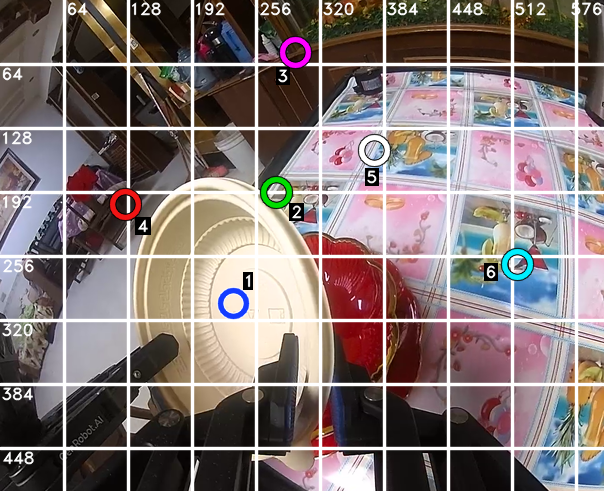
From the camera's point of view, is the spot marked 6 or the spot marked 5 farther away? spot marked 5
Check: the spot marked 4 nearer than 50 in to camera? no
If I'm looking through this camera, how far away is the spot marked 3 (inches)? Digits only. 47.8
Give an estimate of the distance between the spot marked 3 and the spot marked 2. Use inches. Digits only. 48.2
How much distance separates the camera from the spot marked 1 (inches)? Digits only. 6.5
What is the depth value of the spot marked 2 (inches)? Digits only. 17.8
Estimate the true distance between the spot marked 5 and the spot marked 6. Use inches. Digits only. 10.7
